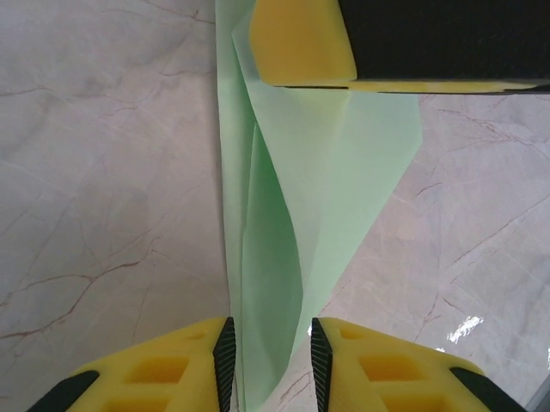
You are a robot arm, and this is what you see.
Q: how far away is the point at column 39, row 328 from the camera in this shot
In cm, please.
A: I'd estimate 8.2 centimetres.
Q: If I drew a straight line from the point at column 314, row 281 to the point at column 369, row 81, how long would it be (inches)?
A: Somewhere around 3.0 inches.
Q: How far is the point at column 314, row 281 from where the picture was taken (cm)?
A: 12.0 centimetres from the camera.
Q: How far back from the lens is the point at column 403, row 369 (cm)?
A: The point at column 403, row 369 sits about 6.9 centimetres away.
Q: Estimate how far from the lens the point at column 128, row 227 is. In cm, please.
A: It's about 9.2 centimetres away.
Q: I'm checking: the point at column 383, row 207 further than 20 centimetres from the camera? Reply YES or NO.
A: NO.
